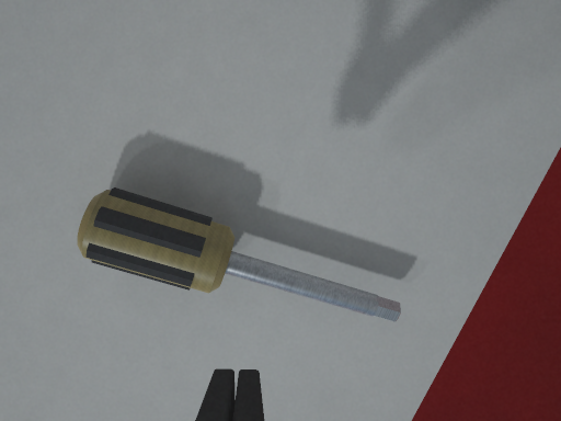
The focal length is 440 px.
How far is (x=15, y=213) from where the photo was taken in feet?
0.562

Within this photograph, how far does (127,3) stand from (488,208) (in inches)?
6.03

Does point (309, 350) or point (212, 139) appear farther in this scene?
point (309, 350)

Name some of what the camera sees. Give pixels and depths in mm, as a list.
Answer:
- screwdriver [197, 252]: 151 mm

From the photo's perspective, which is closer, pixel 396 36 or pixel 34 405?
pixel 396 36

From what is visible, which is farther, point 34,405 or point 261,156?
point 34,405

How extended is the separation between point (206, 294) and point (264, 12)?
0.111m

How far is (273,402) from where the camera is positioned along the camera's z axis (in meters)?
0.207

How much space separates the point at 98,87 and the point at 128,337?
0.343ft

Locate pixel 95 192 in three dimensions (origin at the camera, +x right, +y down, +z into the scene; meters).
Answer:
(-0.071, -0.007, 0.170)

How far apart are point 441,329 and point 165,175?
135 millimetres

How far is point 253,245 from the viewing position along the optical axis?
7.05 inches

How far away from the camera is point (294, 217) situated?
176 mm

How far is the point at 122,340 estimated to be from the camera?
0.193m

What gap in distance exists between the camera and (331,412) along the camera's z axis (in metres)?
0.210

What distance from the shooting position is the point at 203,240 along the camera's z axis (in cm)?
15.2

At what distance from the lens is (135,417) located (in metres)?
0.207

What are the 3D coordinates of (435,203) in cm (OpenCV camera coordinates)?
(6.1, -0.3, 17.5)
